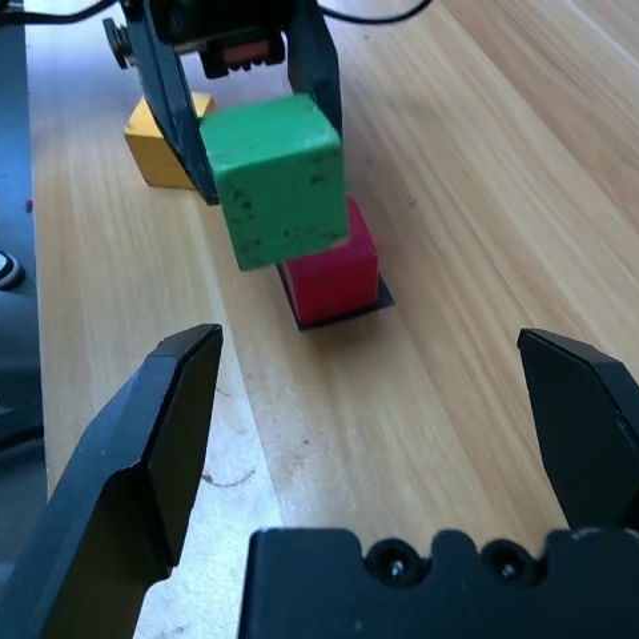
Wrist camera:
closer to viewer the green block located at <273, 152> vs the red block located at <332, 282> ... green block
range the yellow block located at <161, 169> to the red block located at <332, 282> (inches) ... 5
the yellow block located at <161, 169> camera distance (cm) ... 30
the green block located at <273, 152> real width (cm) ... 4
